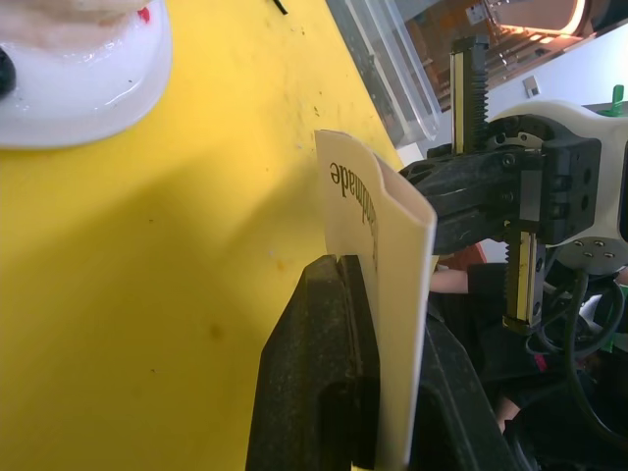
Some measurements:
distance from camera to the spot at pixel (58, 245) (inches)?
The z-distance from the camera to the spot at pixel (58, 245) is 3.4 inches.
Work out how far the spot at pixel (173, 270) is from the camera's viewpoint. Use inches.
The z-distance from the camera to the spot at pixel (173, 270) is 4.4 inches.
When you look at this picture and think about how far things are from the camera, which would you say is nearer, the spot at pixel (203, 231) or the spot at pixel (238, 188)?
Of the spot at pixel (203, 231) and the spot at pixel (238, 188), the shallower in depth is the spot at pixel (203, 231).
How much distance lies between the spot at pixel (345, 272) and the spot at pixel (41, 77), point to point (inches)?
The real-world distance between the spot at pixel (345, 272) and the spot at pixel (41, 77) is approximately 3.2 inches.
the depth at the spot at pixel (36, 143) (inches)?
From where the picture was taken, the spot at pixel (36, 143) is about 3.3 inches away.
